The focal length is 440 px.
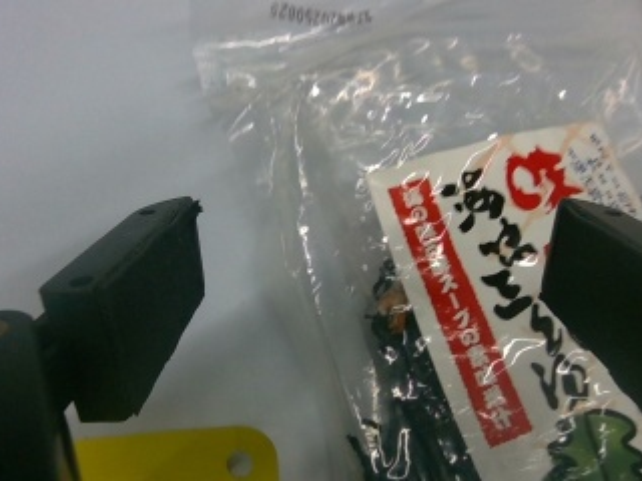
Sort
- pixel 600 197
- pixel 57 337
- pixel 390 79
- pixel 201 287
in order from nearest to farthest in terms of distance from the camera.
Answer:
pixel 57 337 < pixel 201 287 < pixel 600 197 < pixel 390 79

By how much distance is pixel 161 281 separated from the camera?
0.085 meters

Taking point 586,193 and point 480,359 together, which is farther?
point 586,193

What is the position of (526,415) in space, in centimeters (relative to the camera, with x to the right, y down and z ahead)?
(5.6, 4.8, 11.6)

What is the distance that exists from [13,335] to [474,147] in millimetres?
131

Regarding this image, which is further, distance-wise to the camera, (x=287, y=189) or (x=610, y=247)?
(x=287, y=189)

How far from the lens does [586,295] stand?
0.276 ft

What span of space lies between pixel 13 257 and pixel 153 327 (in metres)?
0.077

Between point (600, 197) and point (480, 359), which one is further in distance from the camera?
point (600, 197)

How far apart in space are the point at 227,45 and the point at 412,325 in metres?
0.120

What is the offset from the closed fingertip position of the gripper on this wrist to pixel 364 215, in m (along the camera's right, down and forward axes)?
(0.004, -0.004, 0.045)

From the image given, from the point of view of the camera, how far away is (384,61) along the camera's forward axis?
0.565 feet

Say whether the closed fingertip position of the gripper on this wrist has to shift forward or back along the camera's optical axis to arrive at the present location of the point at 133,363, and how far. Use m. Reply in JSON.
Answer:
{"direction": "back", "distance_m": 0.033}

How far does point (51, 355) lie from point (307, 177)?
0.102 metres

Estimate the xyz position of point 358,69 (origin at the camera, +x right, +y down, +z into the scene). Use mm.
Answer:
(15, -67, 169)

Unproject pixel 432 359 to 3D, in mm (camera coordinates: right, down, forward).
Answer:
(32, 34, 121)

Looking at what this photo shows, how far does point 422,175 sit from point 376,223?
22mm

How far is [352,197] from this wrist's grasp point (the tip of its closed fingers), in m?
0.047

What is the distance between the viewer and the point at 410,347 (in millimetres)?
123

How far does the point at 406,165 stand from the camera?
140 millimetres

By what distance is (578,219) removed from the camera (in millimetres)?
85

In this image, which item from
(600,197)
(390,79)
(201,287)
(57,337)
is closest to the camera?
(57,337)

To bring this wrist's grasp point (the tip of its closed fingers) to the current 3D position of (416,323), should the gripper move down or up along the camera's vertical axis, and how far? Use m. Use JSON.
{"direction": "down", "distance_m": 0.029}

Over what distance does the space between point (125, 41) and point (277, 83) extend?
54 millimetres

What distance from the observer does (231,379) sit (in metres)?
0.130

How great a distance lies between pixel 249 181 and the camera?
0.487ft

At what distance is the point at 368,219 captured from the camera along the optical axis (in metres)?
0.151
